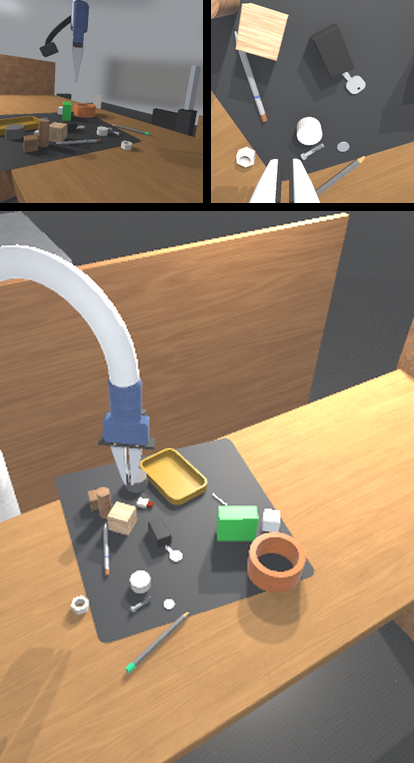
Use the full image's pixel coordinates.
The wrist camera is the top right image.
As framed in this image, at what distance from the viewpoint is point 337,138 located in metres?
0.29

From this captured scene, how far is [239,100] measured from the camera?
0.808 ft

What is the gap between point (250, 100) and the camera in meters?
0.25

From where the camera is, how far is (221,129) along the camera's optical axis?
0.27 meters

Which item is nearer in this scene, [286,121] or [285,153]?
[286,121]

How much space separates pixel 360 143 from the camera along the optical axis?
0.30 m

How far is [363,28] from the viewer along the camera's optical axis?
21.8 centimetres

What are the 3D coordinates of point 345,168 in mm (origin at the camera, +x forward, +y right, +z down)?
(312, 51, 108)

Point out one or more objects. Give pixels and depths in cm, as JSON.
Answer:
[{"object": "cap", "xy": [309, 131], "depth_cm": 25.5}, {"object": "key", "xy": [354, 83], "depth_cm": 24.6}, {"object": "bolt", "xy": [311, 152], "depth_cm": 28.8}, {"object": "coin", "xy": [343, 147], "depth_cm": 29.4}, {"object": "block", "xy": [333, 50], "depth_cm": 20.2}, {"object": "pen", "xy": [251, 81], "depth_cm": 22.8}]

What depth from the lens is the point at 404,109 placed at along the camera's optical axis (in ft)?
0.90

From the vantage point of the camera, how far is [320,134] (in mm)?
258

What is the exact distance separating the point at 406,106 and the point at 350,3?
0.15m

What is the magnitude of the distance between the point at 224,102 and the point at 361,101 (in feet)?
0.60

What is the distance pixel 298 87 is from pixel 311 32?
0.224ft

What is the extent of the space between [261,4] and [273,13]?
0.142 feet

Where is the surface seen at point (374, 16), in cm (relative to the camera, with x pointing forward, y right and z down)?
(21.3, 6.6, -9.1)
